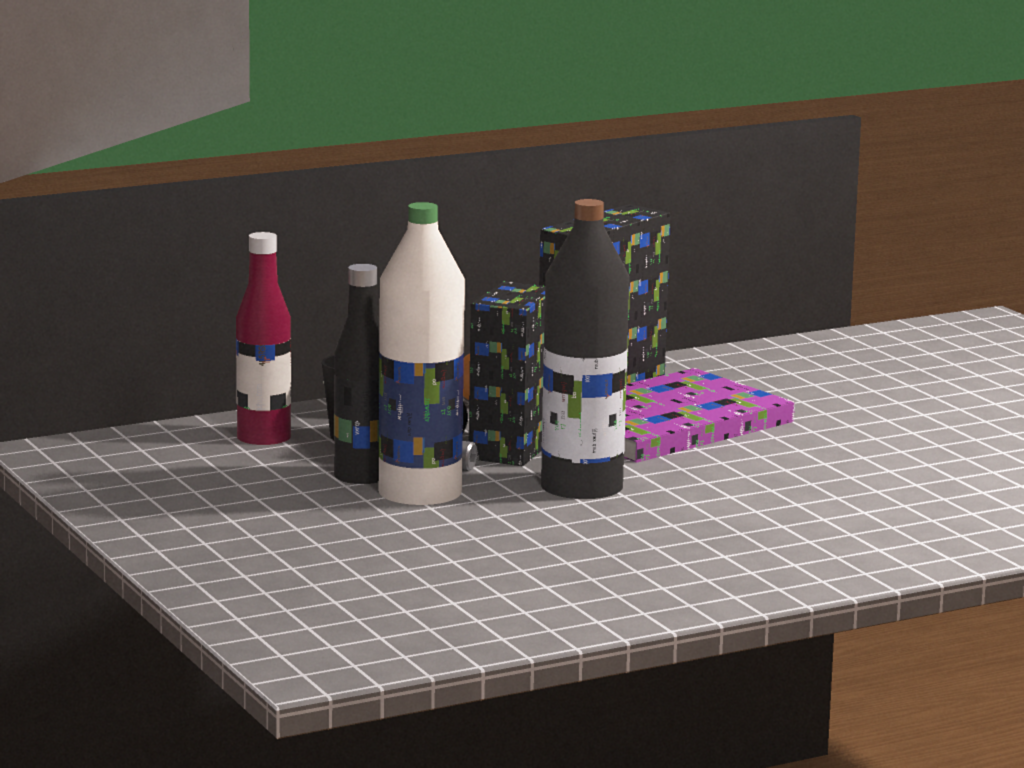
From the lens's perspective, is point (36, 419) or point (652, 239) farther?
point (36, 419)

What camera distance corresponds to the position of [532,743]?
4.286m

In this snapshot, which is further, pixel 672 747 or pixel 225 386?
pixel 672 747

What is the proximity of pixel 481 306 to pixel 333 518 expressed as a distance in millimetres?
301

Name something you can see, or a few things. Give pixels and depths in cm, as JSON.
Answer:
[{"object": "box", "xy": [507, 373], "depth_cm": 332.0}]

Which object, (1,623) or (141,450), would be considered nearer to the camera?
(141,450)

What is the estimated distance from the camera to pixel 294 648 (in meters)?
2.833

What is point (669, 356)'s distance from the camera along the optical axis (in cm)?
375.6

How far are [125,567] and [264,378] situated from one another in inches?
16.21

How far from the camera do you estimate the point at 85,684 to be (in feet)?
12.898

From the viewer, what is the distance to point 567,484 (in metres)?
3.244

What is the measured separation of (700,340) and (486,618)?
1381mm

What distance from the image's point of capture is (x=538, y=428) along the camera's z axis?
3.376 m

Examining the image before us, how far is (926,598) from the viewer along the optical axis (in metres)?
3.014

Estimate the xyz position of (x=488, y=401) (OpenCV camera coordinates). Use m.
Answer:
(-0.025, 0.019, 3.338)

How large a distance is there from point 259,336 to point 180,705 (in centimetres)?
81.1

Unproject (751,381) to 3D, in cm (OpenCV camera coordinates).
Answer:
(28.5, -0.3, 366.3)

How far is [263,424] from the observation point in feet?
11.131
